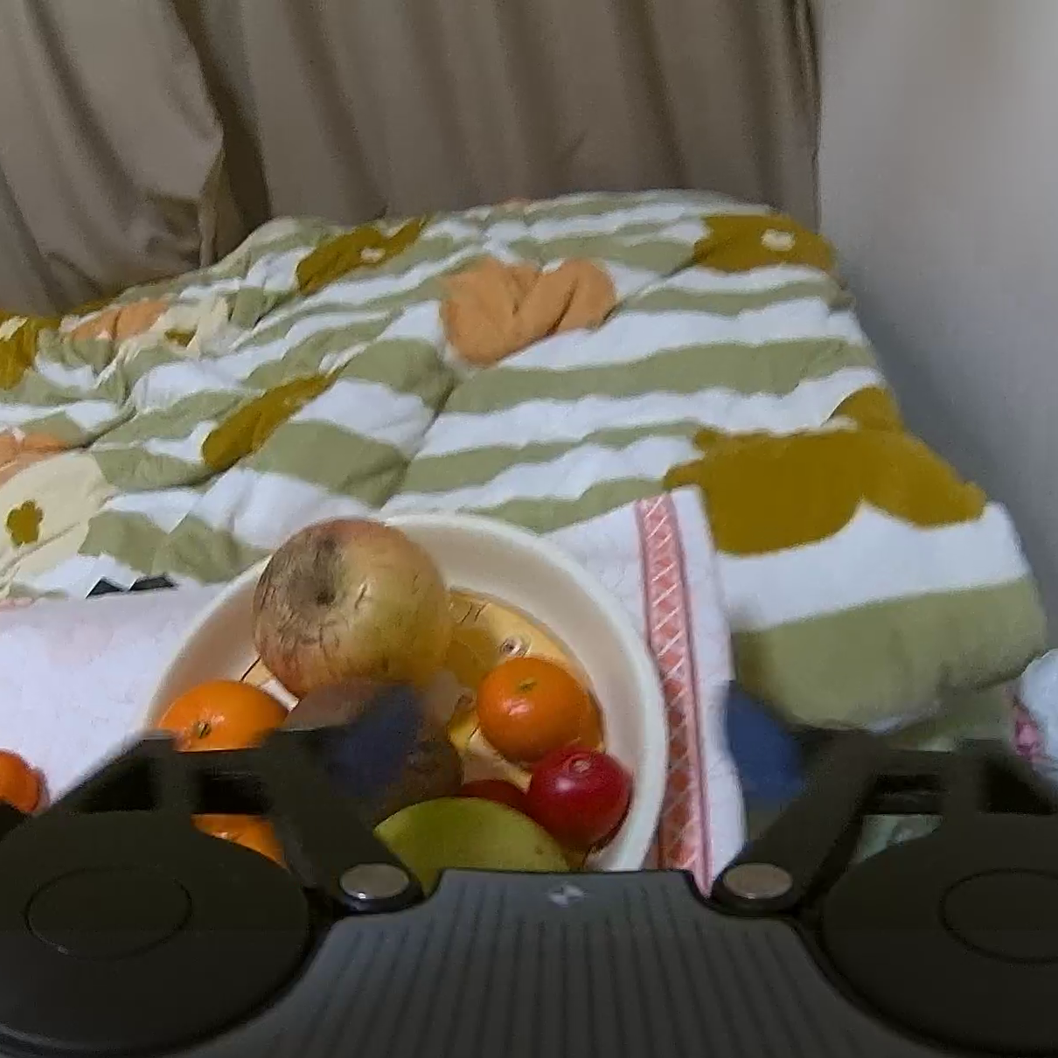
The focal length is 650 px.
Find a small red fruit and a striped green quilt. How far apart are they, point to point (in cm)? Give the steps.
Small red fruit: pixel (581, 791), depth ~ 17.6 cm
Striped green quilt: pixel (158, 432), depth ~ 73.1 cm
Offset in the image plane ~ 57.8 cm
Depth offset = 73.1 - 17.6 = 55.5 cm
Distance = sqrt(offset in the image plane**2 + depth offset**2) = sqrt(57.8**2 + 55.5**2) = 80.1 cm
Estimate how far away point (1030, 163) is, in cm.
44.1
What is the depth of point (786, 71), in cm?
86.9
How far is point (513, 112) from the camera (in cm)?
104.8
